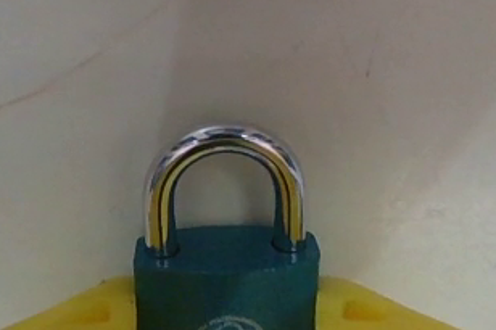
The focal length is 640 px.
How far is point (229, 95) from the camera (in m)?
0.086
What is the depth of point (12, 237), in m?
0.090
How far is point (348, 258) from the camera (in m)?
0.095
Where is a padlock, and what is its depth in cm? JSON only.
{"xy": [226, 292], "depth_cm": 7.9}
